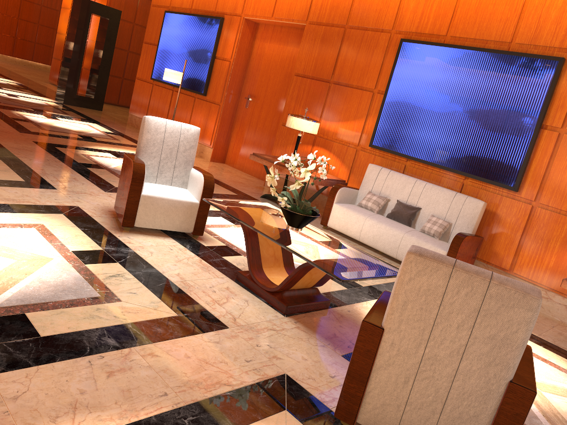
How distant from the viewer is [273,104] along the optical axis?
852cm

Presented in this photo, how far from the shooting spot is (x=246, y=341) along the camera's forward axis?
9.53ft

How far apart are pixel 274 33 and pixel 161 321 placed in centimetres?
674

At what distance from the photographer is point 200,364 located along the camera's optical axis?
2537 mm

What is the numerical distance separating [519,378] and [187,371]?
59.8 inches

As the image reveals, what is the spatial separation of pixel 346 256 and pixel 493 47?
3598 millimetres

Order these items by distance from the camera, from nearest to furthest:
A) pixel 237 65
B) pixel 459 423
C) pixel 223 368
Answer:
pixel 459 423, pixel 223 368, pixel 237 65

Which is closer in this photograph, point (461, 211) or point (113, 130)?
point (461, 211)

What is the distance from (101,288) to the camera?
307 centimetres

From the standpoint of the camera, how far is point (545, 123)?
5.18m

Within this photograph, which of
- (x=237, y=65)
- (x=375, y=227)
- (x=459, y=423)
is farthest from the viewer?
(x=237, y=65)

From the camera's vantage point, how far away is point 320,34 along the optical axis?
7378 millimetres

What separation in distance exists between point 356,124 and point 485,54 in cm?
189

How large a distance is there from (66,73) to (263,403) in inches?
443

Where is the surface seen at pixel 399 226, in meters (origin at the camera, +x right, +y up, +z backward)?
(1.33, -0.38, -5.62)

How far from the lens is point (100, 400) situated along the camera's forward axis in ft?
6.82

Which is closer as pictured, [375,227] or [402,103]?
[375,227]

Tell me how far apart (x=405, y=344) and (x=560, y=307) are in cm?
375

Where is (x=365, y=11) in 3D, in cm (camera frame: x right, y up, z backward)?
(114, 252, -684)

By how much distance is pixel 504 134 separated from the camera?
5414 millimetres

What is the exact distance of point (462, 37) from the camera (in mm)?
5880

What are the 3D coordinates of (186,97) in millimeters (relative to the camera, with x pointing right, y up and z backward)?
(-1913, 1875, -9658)

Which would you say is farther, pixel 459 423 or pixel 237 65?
pixel 237 65
